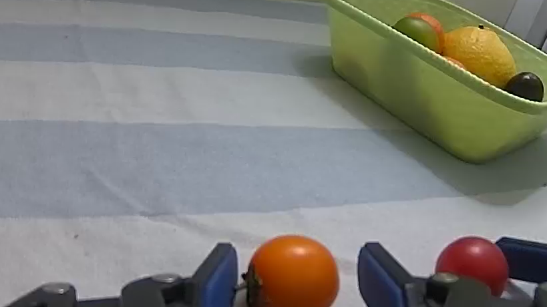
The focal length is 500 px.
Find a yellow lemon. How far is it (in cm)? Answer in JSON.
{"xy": [480, 49], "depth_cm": 30.4}
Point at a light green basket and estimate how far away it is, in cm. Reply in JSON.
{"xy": [458, 110], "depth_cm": 26.4}
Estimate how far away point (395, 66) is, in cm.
28.8
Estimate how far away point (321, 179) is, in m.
0.230
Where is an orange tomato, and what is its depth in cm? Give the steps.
Position in the image: (291, 275)
Edge pixels: (246, 279), (338, 279)
Size in the image = 338 - 246 = 92 px
Real size ~ 2.9 cm
Depth = focal length * real size / size in the image = 500 * 2.9 / 92 = 15.8 cm
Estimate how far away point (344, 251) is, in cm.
19.3
